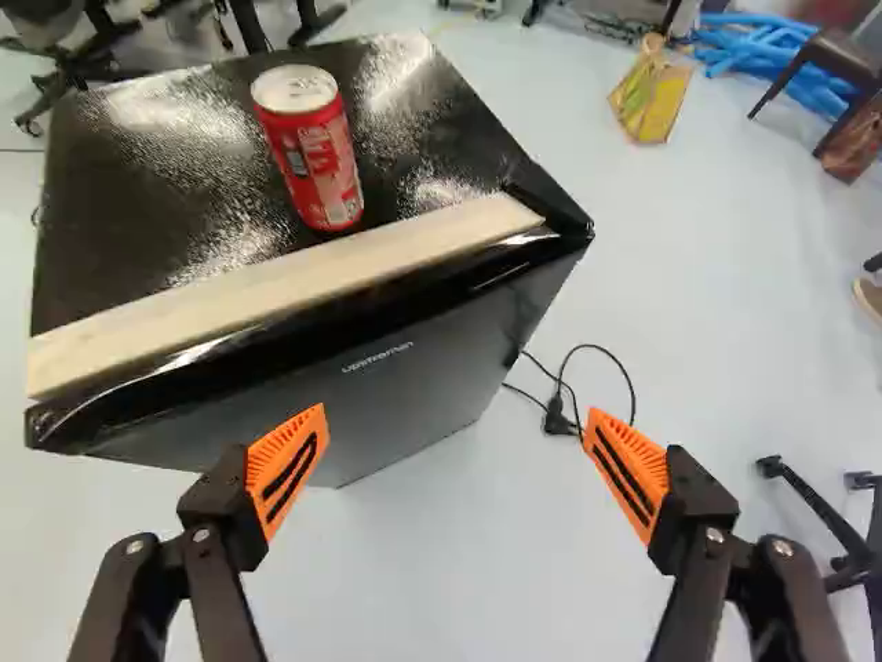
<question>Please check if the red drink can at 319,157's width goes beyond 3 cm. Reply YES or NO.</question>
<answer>YES</answer>
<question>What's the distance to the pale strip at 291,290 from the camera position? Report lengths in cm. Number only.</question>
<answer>27</answer>
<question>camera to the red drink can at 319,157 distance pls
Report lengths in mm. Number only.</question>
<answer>233</answer>
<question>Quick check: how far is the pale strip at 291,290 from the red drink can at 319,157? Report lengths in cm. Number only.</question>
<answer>10</answer>
